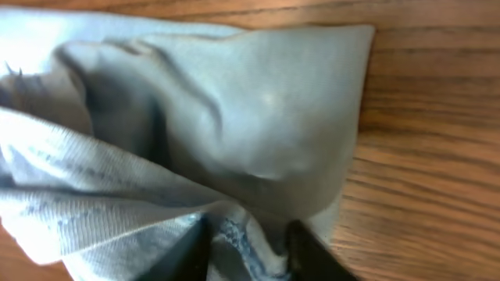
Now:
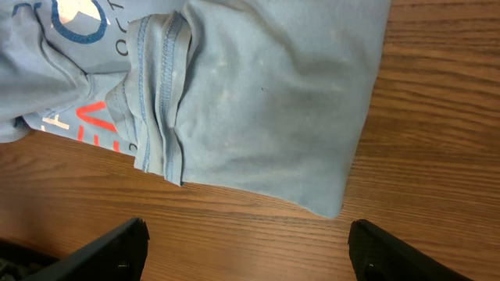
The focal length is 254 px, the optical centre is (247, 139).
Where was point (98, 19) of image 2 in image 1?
out of view
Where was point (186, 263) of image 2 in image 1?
out of view
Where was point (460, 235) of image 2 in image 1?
out of view
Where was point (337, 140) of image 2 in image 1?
hidden
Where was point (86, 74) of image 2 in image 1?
out of view
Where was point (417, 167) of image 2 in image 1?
out of view
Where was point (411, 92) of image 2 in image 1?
[411, 184]
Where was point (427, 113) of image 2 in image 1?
[438, 216]
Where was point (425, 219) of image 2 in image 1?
out of view
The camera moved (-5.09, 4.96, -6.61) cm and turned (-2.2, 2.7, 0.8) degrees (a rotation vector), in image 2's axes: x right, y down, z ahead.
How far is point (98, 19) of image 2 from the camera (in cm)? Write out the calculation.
Same point in image 1: out of view, so can't triangulate
Depth by eye ≈ 22.0 cm
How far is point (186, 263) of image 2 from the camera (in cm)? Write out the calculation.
Same point in image 1: out of view, so can't triangulate
Depth by eye ≈ 34.2 cm
